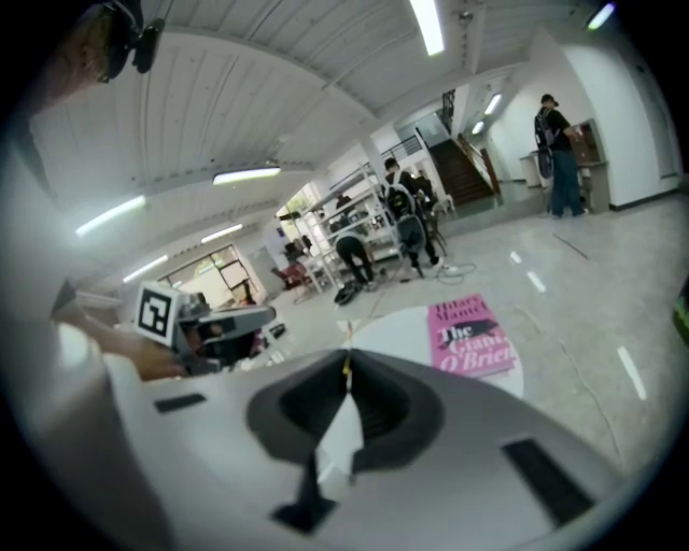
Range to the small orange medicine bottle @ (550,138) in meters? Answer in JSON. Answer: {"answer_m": null}
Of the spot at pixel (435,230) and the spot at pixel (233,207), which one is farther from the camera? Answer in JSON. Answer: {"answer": "spot at pixel (233,207)"}
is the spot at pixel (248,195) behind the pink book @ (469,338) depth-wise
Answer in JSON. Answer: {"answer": true}
